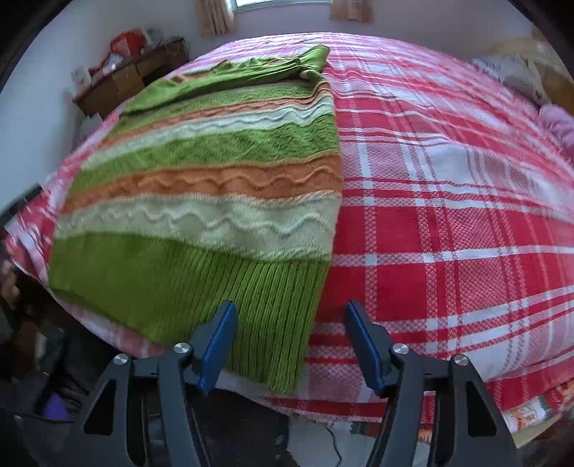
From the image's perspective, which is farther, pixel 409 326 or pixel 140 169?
pixel 140 169

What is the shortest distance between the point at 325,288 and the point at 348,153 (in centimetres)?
10.1

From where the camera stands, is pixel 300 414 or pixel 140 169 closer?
pixel 300 414

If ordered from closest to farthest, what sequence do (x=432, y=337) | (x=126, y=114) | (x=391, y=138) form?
(x=432, y=337)
(x=391, y=138)
(x=126, y=114)

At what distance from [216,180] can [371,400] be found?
0.549ft

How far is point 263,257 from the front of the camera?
11.9 cm

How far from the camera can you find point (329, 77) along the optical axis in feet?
0.793

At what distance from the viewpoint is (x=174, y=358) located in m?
0.063

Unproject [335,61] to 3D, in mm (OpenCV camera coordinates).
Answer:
(92, -361, 306)

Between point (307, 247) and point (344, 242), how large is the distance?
24 millimetres

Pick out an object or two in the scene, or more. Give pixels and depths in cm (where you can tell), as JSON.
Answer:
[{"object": "dark floor", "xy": [233, 431]}, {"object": "sweater", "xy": [200, 180], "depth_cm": 14.8}, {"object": "ribbed hem", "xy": [273, 305], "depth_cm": 10.6}]

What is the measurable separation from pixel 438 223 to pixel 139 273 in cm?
19.9

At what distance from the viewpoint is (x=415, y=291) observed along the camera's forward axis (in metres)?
0.102

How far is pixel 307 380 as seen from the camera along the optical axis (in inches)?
3.86

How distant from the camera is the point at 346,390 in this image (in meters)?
0.092

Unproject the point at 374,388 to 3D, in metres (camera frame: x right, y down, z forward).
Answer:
(0.030, 0.048, 0.061)

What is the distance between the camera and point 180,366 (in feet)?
0.200

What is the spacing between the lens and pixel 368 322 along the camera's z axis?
86mm
